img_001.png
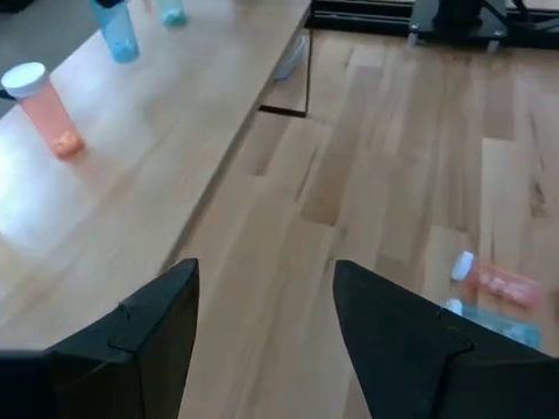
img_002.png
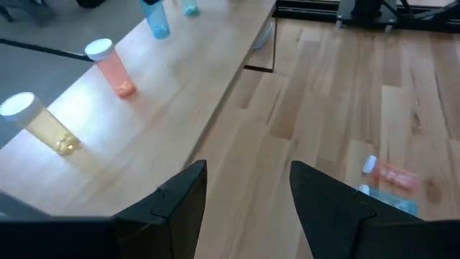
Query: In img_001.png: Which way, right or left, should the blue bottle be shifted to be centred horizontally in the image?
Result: right
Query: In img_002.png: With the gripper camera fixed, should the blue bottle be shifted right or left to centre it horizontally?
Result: right
